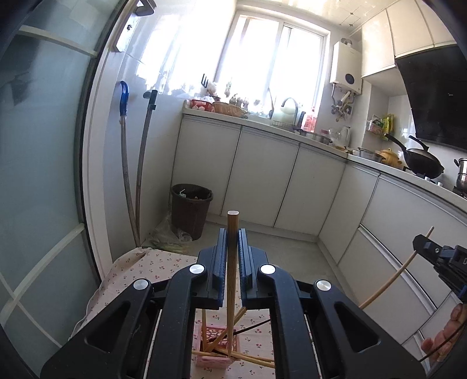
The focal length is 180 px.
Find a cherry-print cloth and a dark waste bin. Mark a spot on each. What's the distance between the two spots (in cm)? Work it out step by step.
Cherry-print cloth: pixel (153, 265), depth: about 49.5 cm
Dark waste bin: pixel (190, 209), depth: about 98.4 cm
Offset in the image plane: about 13.0 cm
Depth offset = 98.4 - 49.5 = 48.9 cm
Distance = sqrt(offset in the image plane^2 + depth offset^2) = sqrt(13.0^2 + 48.9^2) = 50.6 cm
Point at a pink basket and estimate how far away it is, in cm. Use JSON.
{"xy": [213, 331], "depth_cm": 26.9}
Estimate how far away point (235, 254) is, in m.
0.11
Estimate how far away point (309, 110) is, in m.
1.59
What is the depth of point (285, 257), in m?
1.13
